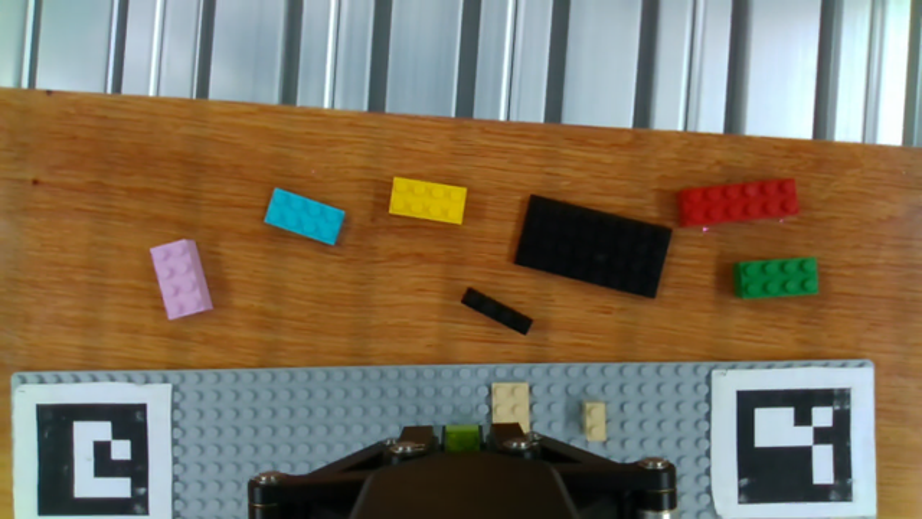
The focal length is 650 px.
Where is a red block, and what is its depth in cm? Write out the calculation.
Pixel: (754, 201)
Edges: (680, 208), (795, 197)
Size in pixels = sqrt((795 - 680)^2 + (208 - 197)^2) = 116 px
Physical size ≈ 4.8 cm
Depth = focal length * physical size / size in pixels = 650 * 4.8 / 116 = 26.9 cm
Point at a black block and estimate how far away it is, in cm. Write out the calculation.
Pixel: (591, 245)
Edges: (523, 229), (663, 264)
Size in pixels = sqrt((663 - 523)^2 + (264 - 229)^2) = 144 px
Physical size ≈ 6.2 cm
Depth = focal length * physical size / size in pixels = 650 * 6.2 / 144 = 28.0 cm
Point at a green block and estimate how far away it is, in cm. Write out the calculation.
Pixel: (775, 278)
Edges: (735, 281), (817, 275)
Size in pixels = sqrt((817 - 735)^2 + (281 - 275)^2) = 82 px
Physical size ≈ 3.4 cm
Depth = focal length * physical size / size in pixels = 650 * 3.4 / 82 = 27.0 cm
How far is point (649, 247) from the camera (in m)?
0.283
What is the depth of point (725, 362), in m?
0.287
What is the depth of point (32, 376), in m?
0.293
